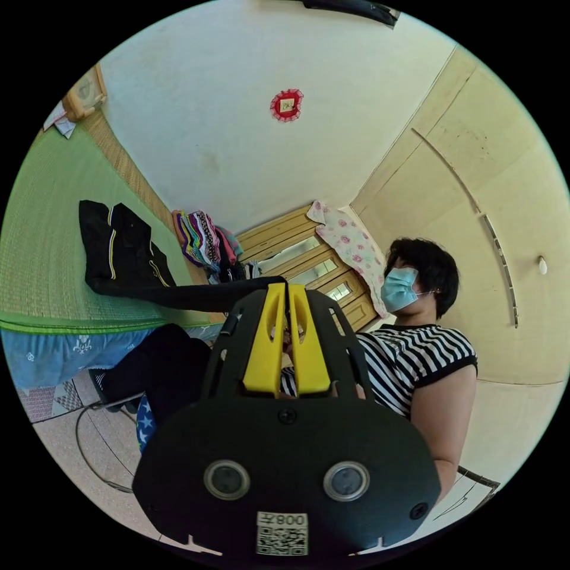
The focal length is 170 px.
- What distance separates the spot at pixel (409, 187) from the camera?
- 1860 millimetres.
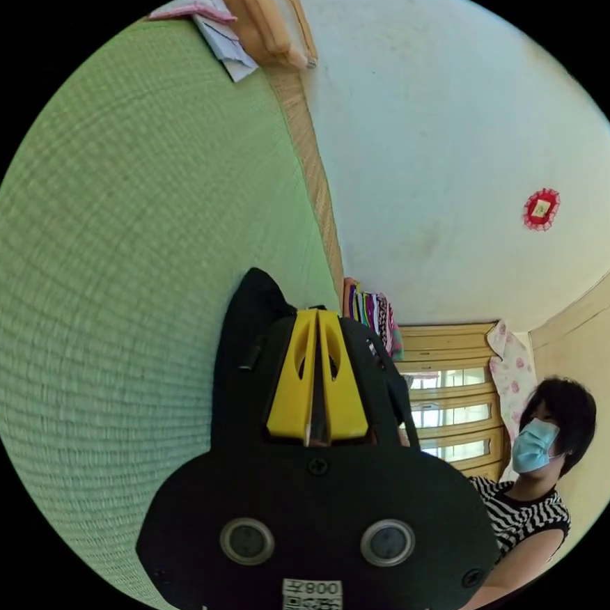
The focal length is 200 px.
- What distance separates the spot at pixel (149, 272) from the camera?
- 111 millimetres.
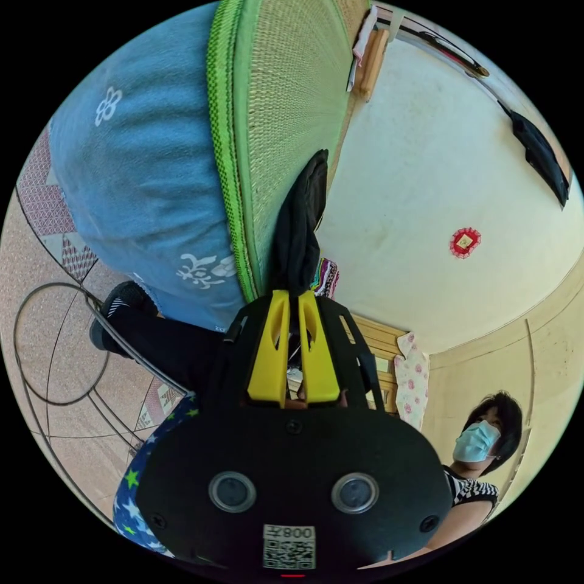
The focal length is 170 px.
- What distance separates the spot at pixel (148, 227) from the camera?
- 107 millimetres.
